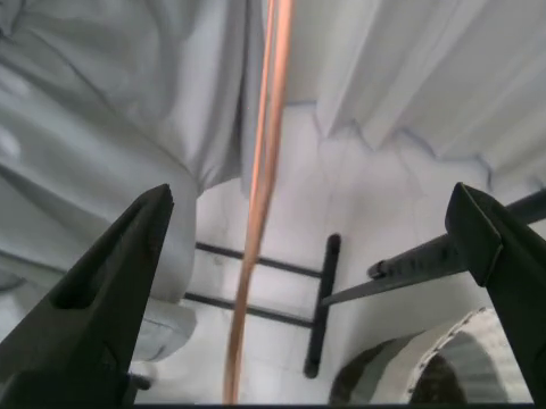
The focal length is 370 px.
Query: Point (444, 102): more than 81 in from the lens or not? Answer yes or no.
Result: No
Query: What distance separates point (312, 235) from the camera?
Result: About 113.4 cm
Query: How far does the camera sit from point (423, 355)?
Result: About 62.0 cm
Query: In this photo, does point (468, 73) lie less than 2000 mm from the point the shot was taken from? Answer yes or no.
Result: Yes
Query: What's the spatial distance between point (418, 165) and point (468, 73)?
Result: About 40.6 cm
